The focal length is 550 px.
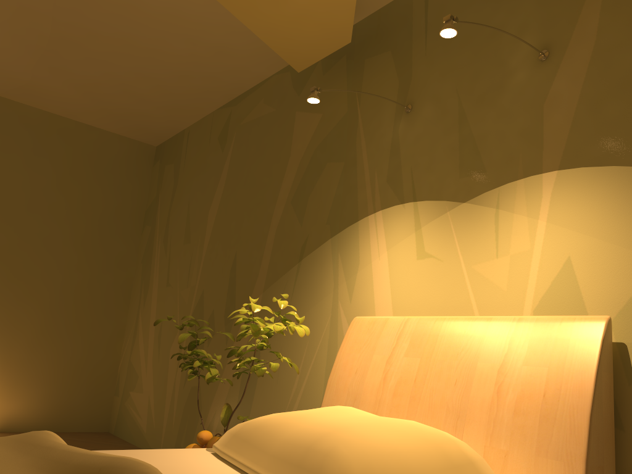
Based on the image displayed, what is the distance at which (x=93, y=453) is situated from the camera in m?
1.06

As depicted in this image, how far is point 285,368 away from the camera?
266cm

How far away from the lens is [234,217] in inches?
134

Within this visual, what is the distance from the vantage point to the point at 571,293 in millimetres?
1632

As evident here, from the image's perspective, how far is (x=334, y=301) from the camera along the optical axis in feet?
8.13

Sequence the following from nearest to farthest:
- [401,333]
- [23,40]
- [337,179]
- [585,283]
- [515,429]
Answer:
[515,429] < [585,283] < [401,333] < [337,179] < [23,40]

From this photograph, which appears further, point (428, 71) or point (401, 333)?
point (428, 71)

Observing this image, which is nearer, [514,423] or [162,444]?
[514,423]

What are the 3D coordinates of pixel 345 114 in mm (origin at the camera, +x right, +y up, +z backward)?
(145, 608, -2716)

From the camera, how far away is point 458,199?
204 centimetres

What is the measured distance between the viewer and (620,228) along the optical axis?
1560 millimetres

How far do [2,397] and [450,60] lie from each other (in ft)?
12.2

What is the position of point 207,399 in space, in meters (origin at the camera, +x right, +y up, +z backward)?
(-0.63, -0.94, -3.19)

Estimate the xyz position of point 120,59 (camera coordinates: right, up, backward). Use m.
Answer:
(-1.21, 1.10, -3.40)

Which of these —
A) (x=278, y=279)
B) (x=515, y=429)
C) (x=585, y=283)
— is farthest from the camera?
(x=278, y=279)

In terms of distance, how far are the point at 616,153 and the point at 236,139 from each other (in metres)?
2.48

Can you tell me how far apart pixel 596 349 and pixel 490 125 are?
35.6 inches

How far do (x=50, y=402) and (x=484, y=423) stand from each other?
3.58 m

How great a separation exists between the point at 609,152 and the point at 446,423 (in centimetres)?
95

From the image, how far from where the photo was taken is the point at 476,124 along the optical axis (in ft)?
6.73

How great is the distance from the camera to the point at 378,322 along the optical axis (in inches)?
84.0

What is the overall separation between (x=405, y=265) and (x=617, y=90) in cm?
95

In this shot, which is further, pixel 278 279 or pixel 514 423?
pixel 278 279
